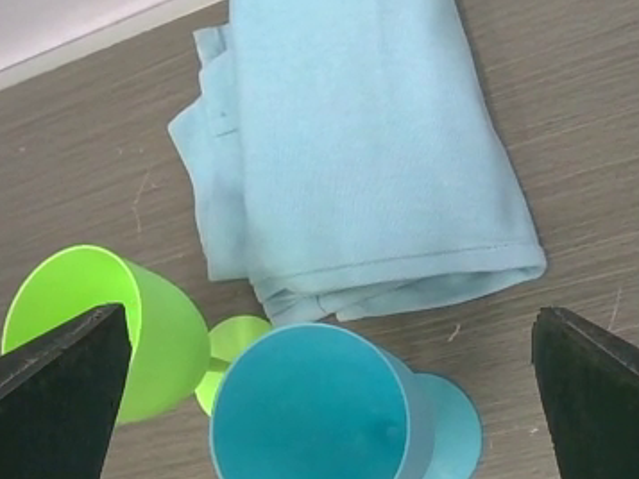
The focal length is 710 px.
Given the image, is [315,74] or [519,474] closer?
[519,474]

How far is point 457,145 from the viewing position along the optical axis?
1.341ft

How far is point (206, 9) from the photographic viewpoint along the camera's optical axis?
1.909ft

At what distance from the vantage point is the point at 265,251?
1.444ft

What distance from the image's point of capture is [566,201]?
0.421 meters

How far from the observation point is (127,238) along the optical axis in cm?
54.8

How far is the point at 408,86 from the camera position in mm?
423

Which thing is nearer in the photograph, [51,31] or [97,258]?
[97,258]

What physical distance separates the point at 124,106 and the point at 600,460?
540 mm

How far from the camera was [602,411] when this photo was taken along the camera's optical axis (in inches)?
4.35

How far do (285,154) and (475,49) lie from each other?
0.150 meters

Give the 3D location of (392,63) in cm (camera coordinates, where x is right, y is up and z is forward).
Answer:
(4.5, 10.8, 42.9)

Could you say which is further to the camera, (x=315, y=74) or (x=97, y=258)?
(x=315, y=74)

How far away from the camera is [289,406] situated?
32.6 centimetres

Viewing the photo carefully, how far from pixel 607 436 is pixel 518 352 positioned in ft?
1.023

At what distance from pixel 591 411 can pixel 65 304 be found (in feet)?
1.014

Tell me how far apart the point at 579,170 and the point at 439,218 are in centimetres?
9.8

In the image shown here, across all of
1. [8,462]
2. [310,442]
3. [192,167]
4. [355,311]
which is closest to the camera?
[8,462]

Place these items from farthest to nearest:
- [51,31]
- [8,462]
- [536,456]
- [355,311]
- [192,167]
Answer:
[51,31], [192,167], [355,311], [536,456], [8,462]

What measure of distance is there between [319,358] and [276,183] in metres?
0.163

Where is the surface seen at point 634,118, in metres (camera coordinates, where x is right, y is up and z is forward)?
(0.191, 0.073, 0.419)

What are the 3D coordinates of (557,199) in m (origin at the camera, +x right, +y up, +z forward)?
(0.145, 0.024, 0.424)

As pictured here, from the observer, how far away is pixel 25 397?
0.104 m
